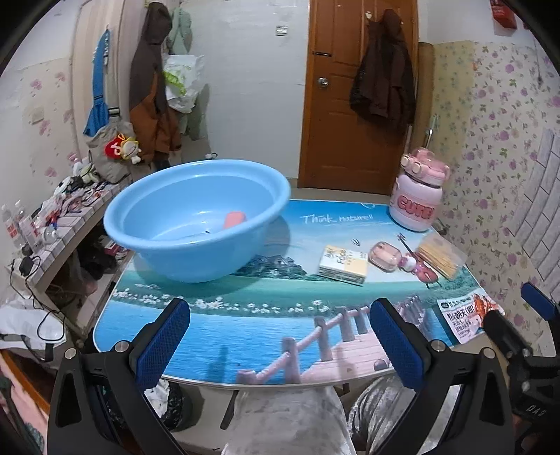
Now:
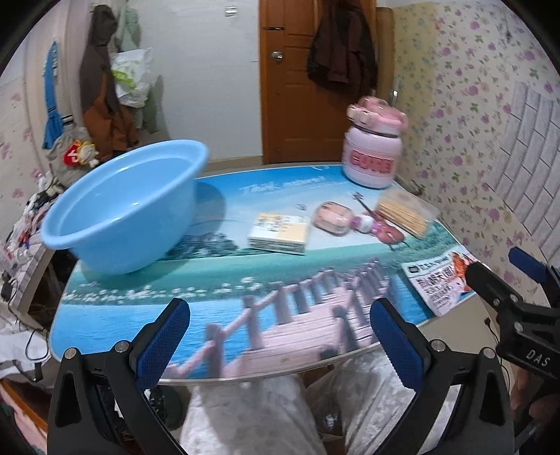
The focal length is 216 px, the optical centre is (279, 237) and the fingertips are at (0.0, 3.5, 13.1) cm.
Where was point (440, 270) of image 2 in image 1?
[464, 307]
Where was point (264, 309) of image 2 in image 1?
[332, 328]
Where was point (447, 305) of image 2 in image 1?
[468, 336]
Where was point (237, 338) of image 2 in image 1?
[310, 351]
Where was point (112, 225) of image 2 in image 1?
[204, 244]
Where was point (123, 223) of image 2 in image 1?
[215, 243]
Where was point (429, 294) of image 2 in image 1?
[455, 326]
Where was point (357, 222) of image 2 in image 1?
[403, 262]
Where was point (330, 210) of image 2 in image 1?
[384, 250]
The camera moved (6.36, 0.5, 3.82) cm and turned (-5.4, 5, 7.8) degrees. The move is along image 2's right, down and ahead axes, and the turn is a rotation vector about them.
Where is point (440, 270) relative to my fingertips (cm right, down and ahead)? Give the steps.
Match in image 1: (464, 307)
Lens distortion: too large to triangulate
Estimated depth ≈ 20.8 cm
Right of the camera ≈ 19.8 cm
Down from the camera ≈ 4.0 cm
Offset = (right, down, depth) - fingertips = (19.8, 4.0, 20.8) - (0.0, 3.5, 13.1) = (19.8, 0.5, 7.7) cm
Between the fingers? no
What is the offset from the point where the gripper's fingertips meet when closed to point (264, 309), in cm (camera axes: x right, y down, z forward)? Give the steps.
Match in image 1: (332, 328)
Lens distortion: too large to triangulate
Estimated depth ≈ 19.0 cm
Right of the camera ≈ -1.4 cm
Down from the camera ≈ 6.6 cm
Offset = (right, down, depth) - fingertips = (-1.4, 6.6, 19.0) - (0.0, 3.5, 13.1) = (-1.4, 3.1, 5.9) cm
Between the fingers? no
